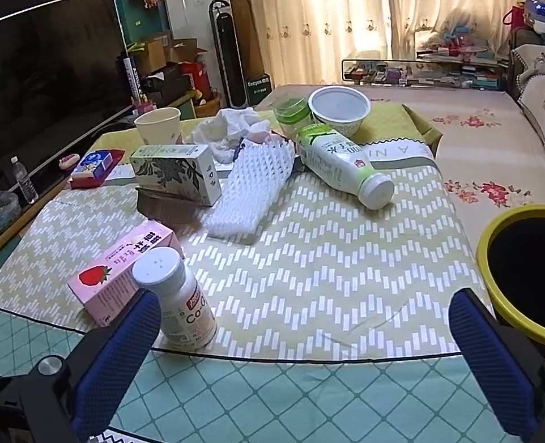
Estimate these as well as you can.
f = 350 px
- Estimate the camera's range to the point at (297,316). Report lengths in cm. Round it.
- 29 centimetres.
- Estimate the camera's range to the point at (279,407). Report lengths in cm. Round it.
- 22 centimetres.
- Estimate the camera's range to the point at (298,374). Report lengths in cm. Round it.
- 24 centimetres.
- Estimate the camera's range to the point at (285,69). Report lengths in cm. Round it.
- 289 centimetres.
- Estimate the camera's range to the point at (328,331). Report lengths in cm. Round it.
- 27 centimetres.
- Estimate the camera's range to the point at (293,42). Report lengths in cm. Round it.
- 271 centimetres.
